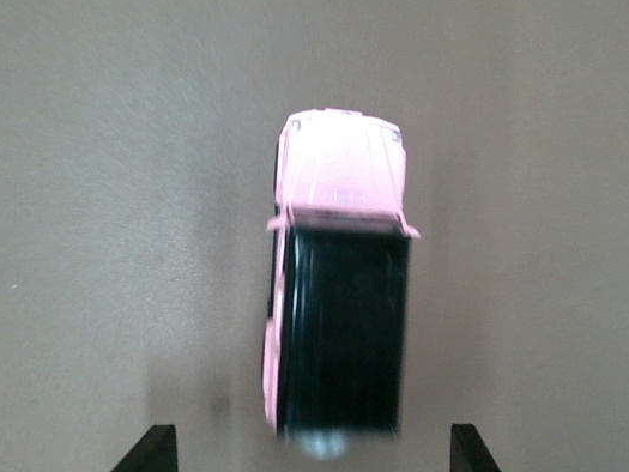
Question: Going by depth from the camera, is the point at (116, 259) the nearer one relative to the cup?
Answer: No cup in view, so I can't say.

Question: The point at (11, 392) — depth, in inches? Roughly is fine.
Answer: ~7 in

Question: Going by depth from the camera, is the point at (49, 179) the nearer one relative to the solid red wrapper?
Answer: I can't tell, because I don't see any solid red wrapper.

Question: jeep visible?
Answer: Yes

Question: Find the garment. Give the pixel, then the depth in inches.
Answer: I'd need a view that shows the garment, and this one doesn't.

